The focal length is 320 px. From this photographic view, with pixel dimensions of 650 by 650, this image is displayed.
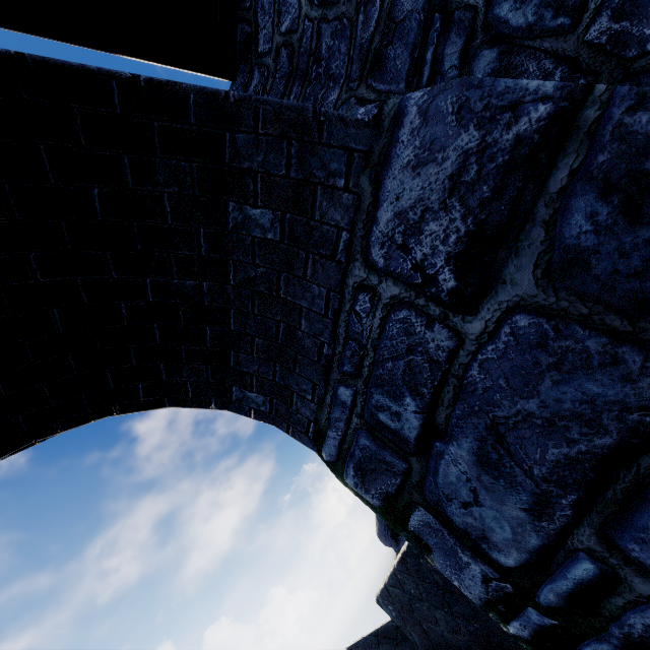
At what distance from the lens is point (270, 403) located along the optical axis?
97.2 inches

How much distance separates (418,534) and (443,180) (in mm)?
1932

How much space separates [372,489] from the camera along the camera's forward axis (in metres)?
2.09

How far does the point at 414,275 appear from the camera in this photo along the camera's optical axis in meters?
1.42

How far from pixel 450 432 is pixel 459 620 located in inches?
89.3

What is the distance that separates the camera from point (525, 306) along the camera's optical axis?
3.85 feet

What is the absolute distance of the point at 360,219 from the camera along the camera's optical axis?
1.51 m

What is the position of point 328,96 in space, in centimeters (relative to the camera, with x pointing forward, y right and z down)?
(312, 3, -219)

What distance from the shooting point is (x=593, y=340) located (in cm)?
108

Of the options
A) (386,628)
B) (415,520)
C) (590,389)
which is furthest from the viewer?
(386,628)

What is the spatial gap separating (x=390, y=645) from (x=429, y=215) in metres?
5.77

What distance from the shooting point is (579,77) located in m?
2.03

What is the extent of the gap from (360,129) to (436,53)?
1.82 m

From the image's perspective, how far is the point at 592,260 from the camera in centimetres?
101

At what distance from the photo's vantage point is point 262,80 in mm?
3613

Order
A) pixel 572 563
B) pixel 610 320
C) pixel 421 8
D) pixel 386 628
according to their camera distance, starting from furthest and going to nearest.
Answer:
pixel 386 628 → pixel 421 8 → pixel 572 563 → pixel 610 320

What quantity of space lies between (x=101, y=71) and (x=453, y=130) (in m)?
1.55

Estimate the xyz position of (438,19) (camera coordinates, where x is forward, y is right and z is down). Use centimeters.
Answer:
(241, 84, -227)

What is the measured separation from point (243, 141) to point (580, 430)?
1905 mm

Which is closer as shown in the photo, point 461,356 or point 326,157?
point 461,356

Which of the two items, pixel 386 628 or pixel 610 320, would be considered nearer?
pixel 610 320

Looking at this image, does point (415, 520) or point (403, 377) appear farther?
point (415, 520)

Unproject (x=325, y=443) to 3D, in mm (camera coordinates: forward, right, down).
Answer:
(2268, 4, 826)
